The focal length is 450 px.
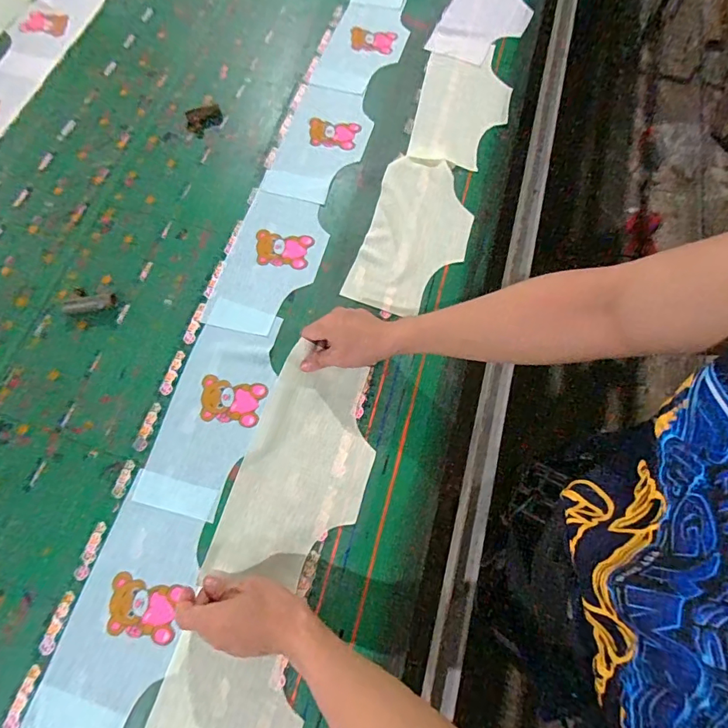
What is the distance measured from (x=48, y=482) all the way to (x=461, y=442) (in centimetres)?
51.5

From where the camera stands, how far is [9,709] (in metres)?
0.468

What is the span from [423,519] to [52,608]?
43.4cm

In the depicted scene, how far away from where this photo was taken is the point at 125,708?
474 mm

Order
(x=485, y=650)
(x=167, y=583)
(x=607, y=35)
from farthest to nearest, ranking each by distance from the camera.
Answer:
1. (x=607, y=35)
2. (x=485, y=650)
3. (x=167, y=583)

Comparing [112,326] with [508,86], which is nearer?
[112,326]

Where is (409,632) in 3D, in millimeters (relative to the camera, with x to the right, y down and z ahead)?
(50, 295, 494)

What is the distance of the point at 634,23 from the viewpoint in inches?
82.92

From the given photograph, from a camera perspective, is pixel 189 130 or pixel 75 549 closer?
pixel 75 549

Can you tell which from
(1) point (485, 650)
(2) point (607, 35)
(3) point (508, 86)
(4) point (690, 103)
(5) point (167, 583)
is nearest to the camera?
(5) point (167, 583)

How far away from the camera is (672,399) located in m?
0.328

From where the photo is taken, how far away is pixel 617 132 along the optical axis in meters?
2.034

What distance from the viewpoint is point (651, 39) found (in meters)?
2.058

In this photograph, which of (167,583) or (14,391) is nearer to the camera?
(167,583)

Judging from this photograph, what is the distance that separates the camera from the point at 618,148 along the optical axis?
2056 mm

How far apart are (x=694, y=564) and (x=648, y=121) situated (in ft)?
7.331

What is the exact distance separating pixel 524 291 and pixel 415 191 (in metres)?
0.338

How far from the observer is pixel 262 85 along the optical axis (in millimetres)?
782

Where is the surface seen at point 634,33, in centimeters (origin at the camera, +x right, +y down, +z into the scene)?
(124.3, -151.9, 206.1)

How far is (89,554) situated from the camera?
525mm

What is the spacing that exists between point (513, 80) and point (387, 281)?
488 millimetres

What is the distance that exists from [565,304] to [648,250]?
158.3 cm

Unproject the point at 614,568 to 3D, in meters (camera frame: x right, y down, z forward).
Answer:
(0.177, 0.145, 0.317)
